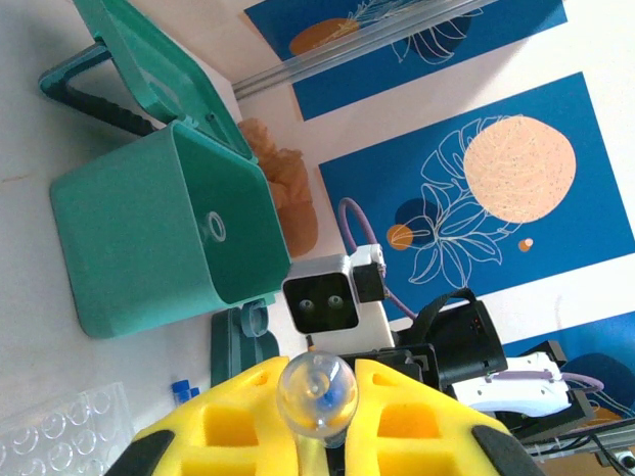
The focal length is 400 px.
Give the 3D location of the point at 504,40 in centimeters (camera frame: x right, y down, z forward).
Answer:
(41.4, -43.8, 88.0)

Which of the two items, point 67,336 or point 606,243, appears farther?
point 606,243

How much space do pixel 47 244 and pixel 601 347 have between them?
1054 millimetres

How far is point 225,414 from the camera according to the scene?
0.07 metres

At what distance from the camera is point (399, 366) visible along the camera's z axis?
0.719ft

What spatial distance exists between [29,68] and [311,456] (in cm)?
42.5

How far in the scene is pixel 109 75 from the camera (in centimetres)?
47.0

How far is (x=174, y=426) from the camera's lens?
0.07 metres

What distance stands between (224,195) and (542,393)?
43.3cm

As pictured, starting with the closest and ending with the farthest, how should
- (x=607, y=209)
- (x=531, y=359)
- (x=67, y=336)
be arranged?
(x=67, y=336), (x=531, y=359), (x=607, y=209)

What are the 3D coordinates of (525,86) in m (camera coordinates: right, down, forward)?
(0.458, -0.335, 0.879)

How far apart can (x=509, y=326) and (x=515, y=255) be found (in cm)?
16.4

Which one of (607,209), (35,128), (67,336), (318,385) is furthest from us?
(607,209)

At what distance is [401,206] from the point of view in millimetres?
943

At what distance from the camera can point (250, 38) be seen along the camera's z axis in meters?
0.78

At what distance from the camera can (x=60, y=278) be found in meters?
0.32

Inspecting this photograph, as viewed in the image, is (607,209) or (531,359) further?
(607,209)

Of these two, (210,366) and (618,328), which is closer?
(210,366)

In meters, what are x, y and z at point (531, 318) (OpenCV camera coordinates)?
(0.487, 0.183, 0.912)

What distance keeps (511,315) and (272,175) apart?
62.6 cm

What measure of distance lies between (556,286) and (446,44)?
60.0cm

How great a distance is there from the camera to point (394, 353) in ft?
0.79

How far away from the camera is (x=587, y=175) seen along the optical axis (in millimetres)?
871
